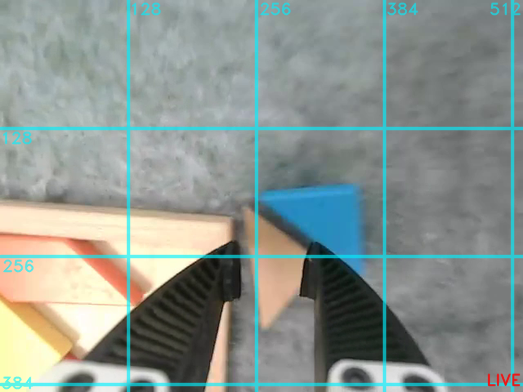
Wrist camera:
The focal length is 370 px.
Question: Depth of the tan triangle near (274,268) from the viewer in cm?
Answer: ~14.1 cm

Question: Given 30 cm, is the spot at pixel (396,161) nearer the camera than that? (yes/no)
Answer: yes

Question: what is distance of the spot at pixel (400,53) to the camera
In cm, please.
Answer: ~13.0 cm

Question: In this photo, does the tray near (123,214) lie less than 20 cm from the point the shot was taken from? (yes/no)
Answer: yes

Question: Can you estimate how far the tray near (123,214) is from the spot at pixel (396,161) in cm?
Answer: ~10.1 cm

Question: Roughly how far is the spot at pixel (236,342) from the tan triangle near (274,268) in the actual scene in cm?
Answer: ~3.6 cm

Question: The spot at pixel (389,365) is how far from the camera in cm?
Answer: ~7.7 cm

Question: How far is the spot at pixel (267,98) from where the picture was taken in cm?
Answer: ~13.2 cm

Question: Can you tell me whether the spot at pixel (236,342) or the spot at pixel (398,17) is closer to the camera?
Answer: the spot at pixel (398,17)

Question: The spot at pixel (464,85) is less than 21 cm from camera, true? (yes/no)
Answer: yes

